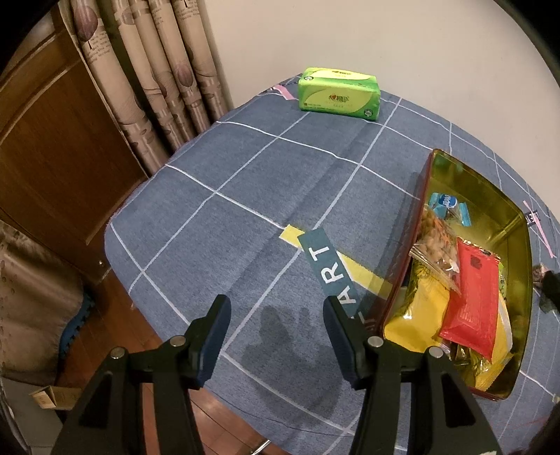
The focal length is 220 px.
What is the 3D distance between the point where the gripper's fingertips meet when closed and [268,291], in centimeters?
5.1

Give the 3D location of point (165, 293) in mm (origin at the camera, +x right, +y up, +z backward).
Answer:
(-110, -51, -188)

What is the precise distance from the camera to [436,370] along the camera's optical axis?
5.0 centimetres

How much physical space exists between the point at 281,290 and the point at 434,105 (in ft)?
1.61

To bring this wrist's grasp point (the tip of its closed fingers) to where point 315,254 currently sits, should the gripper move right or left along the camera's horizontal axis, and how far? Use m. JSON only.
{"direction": "right", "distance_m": 0.036}

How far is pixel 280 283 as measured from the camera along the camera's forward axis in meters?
0.18

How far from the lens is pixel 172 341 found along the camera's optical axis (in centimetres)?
7.3

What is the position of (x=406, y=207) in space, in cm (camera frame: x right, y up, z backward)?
(14.6, 3.8, -20.7)

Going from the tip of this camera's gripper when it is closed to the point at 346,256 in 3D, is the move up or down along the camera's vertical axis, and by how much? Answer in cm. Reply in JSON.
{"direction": "up", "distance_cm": 2.1}

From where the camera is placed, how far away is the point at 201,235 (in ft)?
0.71

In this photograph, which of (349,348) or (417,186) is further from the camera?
(417,186)

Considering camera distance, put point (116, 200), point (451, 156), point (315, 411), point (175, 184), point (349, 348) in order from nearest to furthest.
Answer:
1. point (349, 348)
2. point (315, 411)
3. point (451, 156)
4. point (175, 184)
5. point (116, 200)

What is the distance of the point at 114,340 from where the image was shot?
644 mm

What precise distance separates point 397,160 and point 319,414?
30.2cm

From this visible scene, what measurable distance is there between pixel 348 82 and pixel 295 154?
0.16 metres

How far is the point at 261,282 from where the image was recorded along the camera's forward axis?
18.5 cm

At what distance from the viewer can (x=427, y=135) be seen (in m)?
0.27

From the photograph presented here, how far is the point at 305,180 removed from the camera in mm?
236

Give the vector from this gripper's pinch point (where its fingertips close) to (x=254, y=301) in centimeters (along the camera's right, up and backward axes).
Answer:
(-1.8, -1.6, -4.6)

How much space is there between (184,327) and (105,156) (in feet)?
2.19

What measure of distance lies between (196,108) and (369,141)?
63.1cm

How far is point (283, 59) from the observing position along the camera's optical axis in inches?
17.11

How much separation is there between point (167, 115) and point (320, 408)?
2.584 feet

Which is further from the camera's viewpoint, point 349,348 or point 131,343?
point 131,343

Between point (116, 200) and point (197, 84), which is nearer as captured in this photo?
point (197, 84)

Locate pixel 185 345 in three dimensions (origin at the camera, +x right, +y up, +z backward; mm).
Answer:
(-35, -40, -71)

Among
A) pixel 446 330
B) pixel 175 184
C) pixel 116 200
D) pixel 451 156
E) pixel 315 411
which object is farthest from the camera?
pixel 116 200
